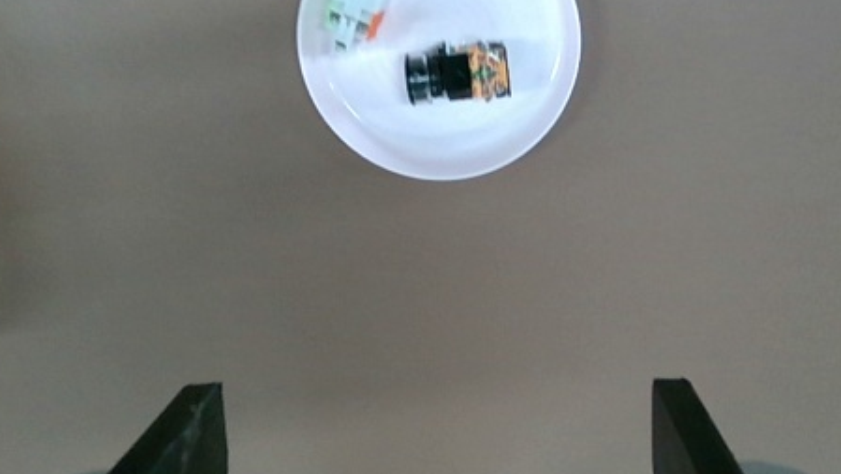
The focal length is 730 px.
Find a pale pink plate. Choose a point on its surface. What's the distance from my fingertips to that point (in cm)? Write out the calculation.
Where the fingertips would meet: pixel (437, 394), depth ≈ 16.4 cm
Pale pink plate: pixel (444, 162), depth ≈ 50.1 cm
Forward = object depth - fingertip depth = 50.1 - 16.4 = 33.7 cm
Right of the fingertips ≈ -1.7 cm
Down from the fingertips ≈ -3.8 cm
Distance = √(forward² + right² + down²) = √(33.7² + (-1.7)² + (-3.8)²) = 34.0 cm
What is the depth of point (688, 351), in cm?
54.7
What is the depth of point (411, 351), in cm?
55.2
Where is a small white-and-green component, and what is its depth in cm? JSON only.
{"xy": [360, 2], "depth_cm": 44.7}
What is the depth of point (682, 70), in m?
0.490
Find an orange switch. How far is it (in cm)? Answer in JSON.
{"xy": [459, 75], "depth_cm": 46.7}
